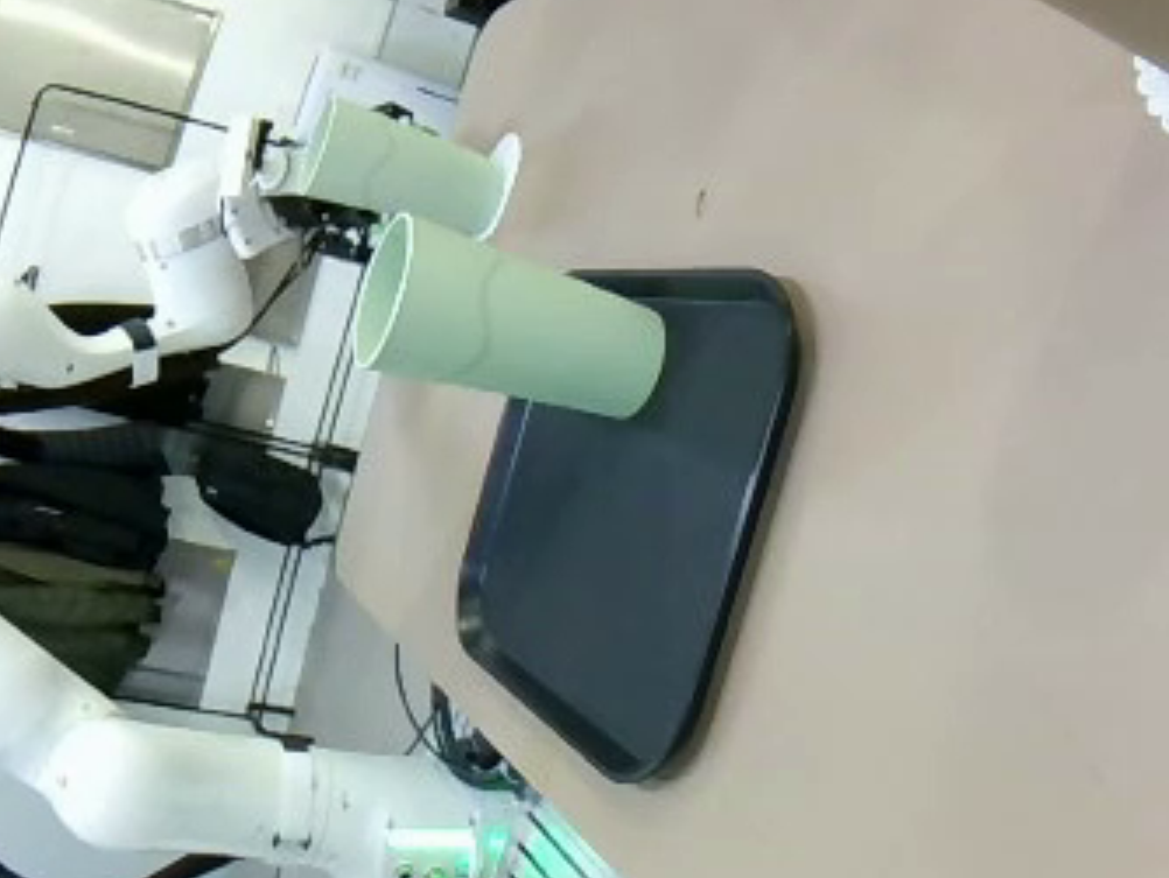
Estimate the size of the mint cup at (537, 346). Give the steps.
Real span ≈ 17.5 cm
Edge pixels: (362, 280), (653, 390)
Apparent span = √((653 - 362)² + (390 - 280)²) = 311 px
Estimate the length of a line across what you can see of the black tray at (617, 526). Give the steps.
Real span ≈ 26.3 cm
Edge pixels: (555, 729), (688, 276)
Apparent span = √((688 - 555)² + (729 - 276)²) = 472 px
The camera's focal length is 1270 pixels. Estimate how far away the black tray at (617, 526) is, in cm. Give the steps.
Depth = focal length · real span / apparent span = 1270 · 26.3 / 472 = 70.8 cm
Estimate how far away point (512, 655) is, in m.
0.81
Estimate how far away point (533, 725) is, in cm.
75.9
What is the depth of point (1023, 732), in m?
0.42
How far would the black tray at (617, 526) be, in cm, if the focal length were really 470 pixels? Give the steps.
Depth = focal length · real span / apparent span = 470 · 26.3 / 472 = 26.2 cm
